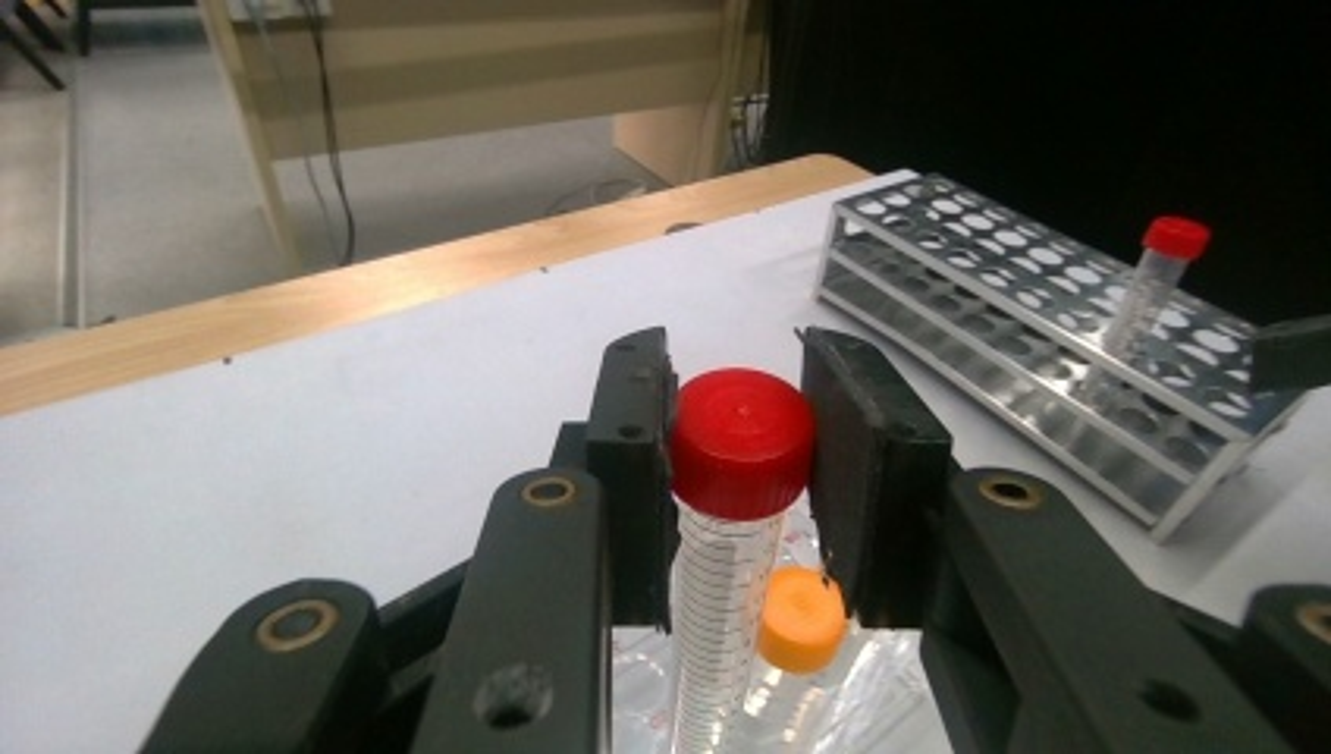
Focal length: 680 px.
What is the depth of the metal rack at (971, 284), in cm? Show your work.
Physical span ~ 24.0 cm
Edge pixels: (872, 193), (1242, 459)
Span in the image = sqrt((1242 - 872)**2 + (459 - 193)**2) = 456 px
Depth = focal length * physical span / span in the image = 680 * 24.0 / 456 = 35.8 cm
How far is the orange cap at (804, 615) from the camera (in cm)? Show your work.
Physical span ~ 2.2 cm
Edge pixels: (796, 669), (812, 570)
Span in the image = sqrt((812 - 796)**2 + (669 - 570)**2) = 100 px
Depth = focal length * physical span / span in the image = 680 * 2.2 / 100 = 15.0 cm
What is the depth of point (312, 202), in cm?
164.9
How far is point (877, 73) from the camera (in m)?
1.318
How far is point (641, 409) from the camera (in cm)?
8.4
